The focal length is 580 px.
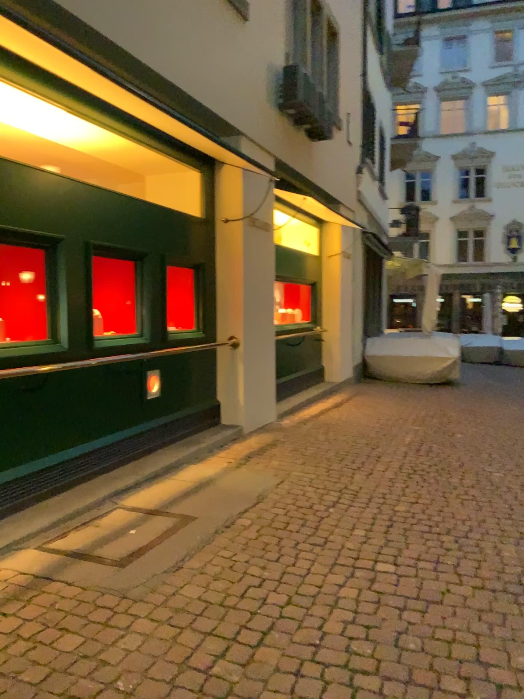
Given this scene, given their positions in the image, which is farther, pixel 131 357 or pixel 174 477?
pixel 131 357

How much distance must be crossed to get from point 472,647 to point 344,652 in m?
0.52

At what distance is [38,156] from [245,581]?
2886mm

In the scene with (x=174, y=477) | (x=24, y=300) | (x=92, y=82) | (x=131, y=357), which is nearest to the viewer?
(x=92, y=82)

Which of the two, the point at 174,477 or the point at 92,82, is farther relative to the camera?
the point at 174,477

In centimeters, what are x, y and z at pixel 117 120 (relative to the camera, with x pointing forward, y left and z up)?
(434, 107, 166)

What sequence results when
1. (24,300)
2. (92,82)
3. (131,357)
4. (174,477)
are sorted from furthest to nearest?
(131,357) → (174,477) → (24,300) → (92,82)

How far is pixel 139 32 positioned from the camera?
428cm

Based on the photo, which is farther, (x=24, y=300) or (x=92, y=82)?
(x=24, y=300)

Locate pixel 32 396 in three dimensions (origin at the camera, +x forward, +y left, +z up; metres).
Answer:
(3.73, 1.47, -0.35)

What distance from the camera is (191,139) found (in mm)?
4336

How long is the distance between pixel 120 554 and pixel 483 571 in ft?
6.21

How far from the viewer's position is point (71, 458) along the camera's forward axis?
4078mm

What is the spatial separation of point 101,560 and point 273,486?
5.32 feet

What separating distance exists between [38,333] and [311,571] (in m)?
2.44

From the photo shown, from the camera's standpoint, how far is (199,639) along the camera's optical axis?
234 cm

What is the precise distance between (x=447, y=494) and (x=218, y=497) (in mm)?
1661

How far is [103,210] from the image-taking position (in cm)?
438

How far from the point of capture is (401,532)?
3.50m

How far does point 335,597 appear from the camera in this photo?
2701mm

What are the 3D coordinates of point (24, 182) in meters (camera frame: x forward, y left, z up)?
(3.62, 1.48, 0.99)

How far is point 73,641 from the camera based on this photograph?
2271 millimetres

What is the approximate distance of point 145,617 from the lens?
2.47 meters
